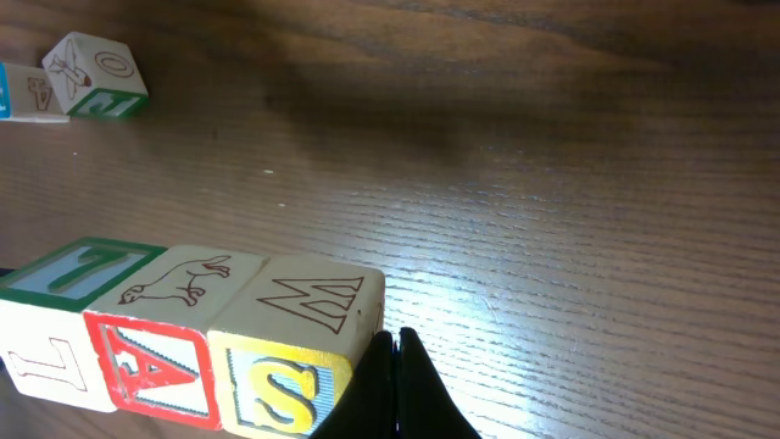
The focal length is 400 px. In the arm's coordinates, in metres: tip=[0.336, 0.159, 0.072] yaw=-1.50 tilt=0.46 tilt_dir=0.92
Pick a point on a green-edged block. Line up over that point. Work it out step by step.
Green-edged block: at (71, 276)
Spot straight below the gripper: (452, 276)
Offset right in the picture: about -0.077 m
Offset up in the picture: about 0.018 m
Picture right, in the arm's axes = (cos(yaw), sin(yaw)) = (cos(-1.50), sin(-1.50)) = (0.071, -0.997)
Picture up, in the arm's axes = (-sin(yaw), cos(yaw)) = (0.997, 0.071)
Move = offset right * picture right + offset up * picture up = -0.077 * (0.071, -0.997) + 0.018 * (0.997, 0.071) = (0.012, 0.078) m
Goal = tip + move = (0.336, 0.159) + (0.012, 0.078) = (0.348, 0.237) m
Length of the move = sqrt(0.012^2 + 0.078^2) = 0.079 m
Lined up before moving (within 0.02 m)? 0.079 >= 0.02, so no
